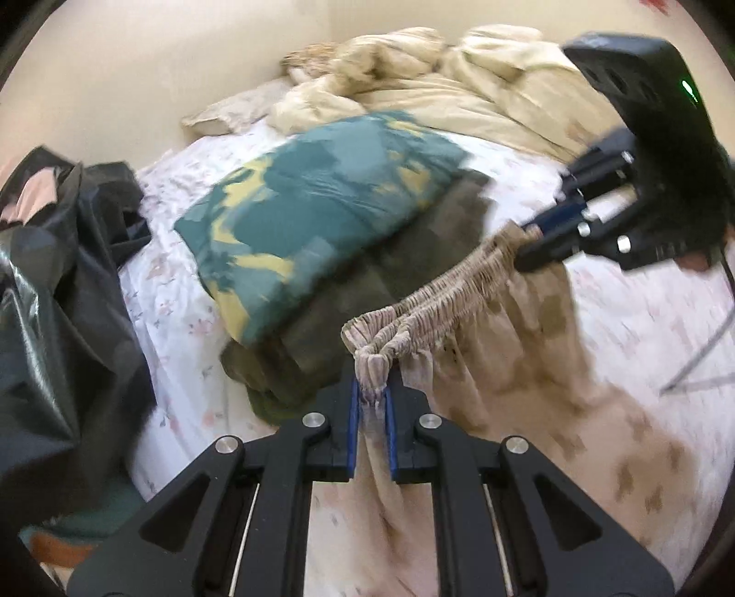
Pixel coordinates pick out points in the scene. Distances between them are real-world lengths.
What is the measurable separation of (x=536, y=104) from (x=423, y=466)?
78.9cm

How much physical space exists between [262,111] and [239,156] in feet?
1.182

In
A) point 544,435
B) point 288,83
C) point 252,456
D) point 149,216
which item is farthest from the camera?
point 288,83

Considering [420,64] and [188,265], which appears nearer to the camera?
[188,265]

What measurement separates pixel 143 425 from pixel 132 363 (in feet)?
0.267

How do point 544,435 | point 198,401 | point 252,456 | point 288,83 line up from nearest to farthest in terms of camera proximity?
1. point 252,456
2. point 544,435
3. point 198,401
4. point 288,83

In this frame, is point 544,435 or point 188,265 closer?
point 544,435

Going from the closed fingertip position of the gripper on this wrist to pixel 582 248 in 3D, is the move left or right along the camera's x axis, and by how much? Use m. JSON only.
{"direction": "right", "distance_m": 0.122}

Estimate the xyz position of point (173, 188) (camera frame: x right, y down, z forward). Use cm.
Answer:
(-55.9, -30.7, 62.3)

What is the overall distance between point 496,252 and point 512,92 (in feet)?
2.333

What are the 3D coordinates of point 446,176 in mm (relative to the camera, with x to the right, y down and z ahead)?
(79, -123, 264)

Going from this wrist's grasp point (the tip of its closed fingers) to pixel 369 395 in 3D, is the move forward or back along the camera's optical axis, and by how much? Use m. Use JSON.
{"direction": "back", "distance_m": 0.031}

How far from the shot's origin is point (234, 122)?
78.6cm

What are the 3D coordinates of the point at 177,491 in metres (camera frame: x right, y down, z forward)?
(-0.047, 0.048, 0.045)

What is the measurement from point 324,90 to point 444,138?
609 millimetres

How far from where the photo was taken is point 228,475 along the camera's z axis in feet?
0.172

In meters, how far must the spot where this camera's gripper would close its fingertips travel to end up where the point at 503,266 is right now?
0.103

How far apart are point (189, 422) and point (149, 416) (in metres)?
0.065

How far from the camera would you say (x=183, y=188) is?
0.608 metres

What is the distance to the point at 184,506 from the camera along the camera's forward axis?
0.143 ft

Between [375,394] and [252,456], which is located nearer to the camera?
[252,456]

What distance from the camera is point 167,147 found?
0.881m

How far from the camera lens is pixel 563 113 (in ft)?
1.482

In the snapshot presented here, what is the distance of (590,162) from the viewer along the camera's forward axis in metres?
0.134

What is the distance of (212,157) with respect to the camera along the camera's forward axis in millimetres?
700

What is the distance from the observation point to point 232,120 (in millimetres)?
788

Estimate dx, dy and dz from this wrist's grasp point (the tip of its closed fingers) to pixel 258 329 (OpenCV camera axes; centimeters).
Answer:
(-7.7, -1.1, 5.5)
